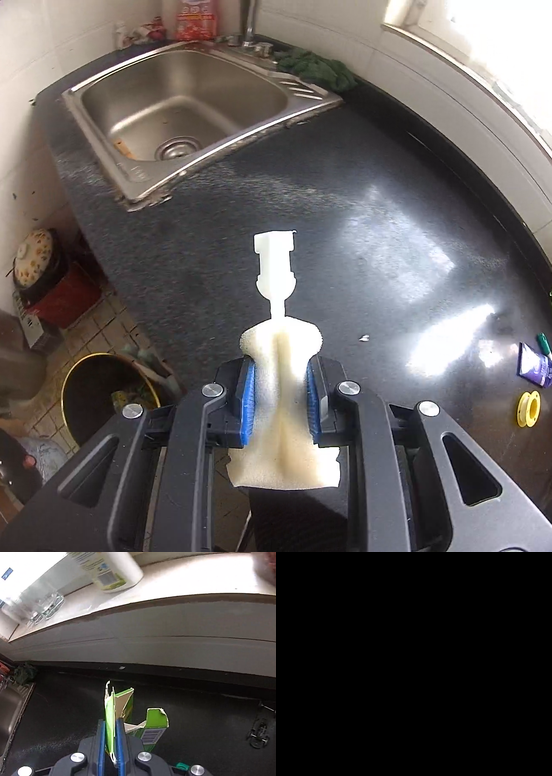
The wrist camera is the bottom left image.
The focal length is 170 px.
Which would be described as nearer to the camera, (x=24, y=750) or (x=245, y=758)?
(x=245, y=758)

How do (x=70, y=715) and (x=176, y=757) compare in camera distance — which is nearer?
(x=176, y=757)

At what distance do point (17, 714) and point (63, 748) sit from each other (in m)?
0.307

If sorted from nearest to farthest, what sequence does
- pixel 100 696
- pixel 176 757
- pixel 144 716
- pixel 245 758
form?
1. pixel 245 758
2. pixel 176 757
3. pixel 144 716
4. pixel 100 696

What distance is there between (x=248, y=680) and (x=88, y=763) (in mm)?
236

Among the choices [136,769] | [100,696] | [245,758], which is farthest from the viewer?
[100,696]

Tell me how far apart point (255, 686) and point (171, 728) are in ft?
0.477

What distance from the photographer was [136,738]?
0.317 ft

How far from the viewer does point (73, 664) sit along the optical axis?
40.3cm

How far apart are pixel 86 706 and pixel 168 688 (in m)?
0.173

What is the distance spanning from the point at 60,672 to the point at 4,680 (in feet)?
2.051

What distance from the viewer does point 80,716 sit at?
32.6cm

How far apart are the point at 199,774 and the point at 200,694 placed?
0.203 meters

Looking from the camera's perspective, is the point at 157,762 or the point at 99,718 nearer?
the point at 157,762

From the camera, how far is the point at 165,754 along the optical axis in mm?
225

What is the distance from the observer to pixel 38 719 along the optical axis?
1.286ft

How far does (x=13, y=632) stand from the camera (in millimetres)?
462

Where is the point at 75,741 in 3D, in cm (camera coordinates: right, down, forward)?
(-12.3, 15.6, 29.6)

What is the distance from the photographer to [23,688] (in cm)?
52.3

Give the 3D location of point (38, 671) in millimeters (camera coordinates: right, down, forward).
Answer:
(-354, 19, 533)

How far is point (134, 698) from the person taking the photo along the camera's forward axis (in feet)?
0.965

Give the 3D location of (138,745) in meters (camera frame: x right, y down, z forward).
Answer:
(0.001, 0.047, 0.091)

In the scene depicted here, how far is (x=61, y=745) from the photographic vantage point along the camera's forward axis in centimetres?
30.5
